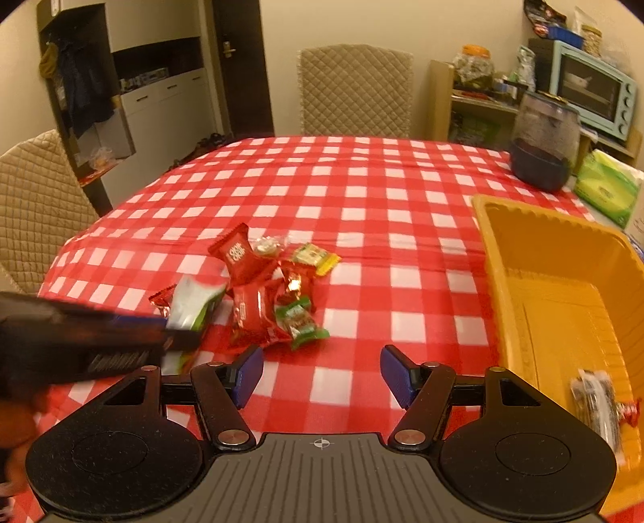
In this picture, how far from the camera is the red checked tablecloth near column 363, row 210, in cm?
Approx. 35.8 centimeters
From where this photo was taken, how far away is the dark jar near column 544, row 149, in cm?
Approx. 35.0 centimeters
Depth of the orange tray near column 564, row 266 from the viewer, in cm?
Approx. 24.5 centimeters
